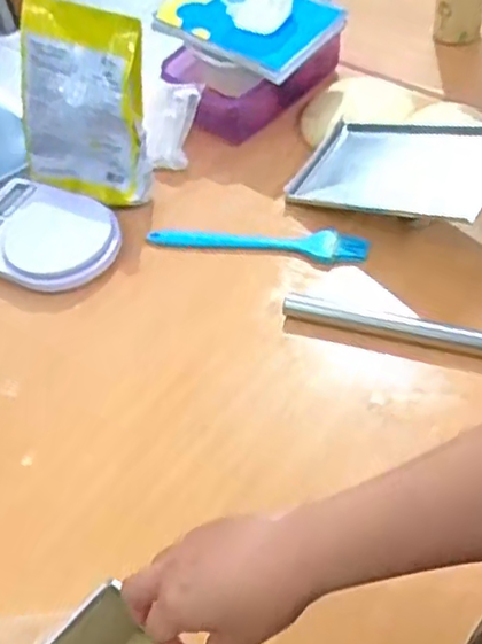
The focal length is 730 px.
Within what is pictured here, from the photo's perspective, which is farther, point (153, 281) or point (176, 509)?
point (153, 281)

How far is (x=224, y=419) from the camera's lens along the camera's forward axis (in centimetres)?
70.4

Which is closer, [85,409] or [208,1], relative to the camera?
[85,409]

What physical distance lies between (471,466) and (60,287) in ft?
1.84

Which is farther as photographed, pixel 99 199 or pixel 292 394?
pixel 99 199

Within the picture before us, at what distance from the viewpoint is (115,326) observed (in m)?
0.79

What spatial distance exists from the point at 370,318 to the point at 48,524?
0.37 metres

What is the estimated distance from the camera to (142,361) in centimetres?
76.2

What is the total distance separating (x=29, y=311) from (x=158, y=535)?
12.11 inches

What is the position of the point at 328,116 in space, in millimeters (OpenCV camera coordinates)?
(111, -253, 942)

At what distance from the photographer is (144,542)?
0.64 meters

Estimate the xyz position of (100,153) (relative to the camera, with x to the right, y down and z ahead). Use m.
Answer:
(-0.161, -0.192, 0.884)

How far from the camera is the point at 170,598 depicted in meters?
0.41

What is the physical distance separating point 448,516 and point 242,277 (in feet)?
1.59

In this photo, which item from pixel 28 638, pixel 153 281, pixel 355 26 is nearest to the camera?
pixel 28 638

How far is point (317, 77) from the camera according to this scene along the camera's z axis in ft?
3.09

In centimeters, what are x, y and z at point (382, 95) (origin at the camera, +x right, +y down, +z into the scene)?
(17.9, -28.0, 94.6)

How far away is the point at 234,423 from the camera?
2.300 feet

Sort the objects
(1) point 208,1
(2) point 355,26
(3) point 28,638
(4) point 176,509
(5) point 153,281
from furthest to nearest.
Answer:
(2) point 355,26 → (1) point 208,1 → (5) point 153,281 → (4) point 176,509 → (3) point 28,638

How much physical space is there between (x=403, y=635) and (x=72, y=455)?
1.145 feet

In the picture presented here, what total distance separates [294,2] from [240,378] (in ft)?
1.49

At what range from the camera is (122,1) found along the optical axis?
252.1 centimetres

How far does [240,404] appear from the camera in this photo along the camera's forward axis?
0.71 metres
